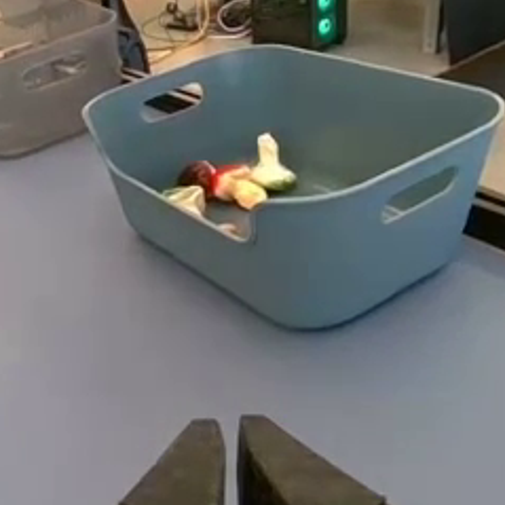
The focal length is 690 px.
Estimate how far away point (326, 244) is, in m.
0.296
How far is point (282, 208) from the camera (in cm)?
28.4
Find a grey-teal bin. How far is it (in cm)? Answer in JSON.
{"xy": [383, 129], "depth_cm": 39.6}
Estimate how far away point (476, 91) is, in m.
0.336
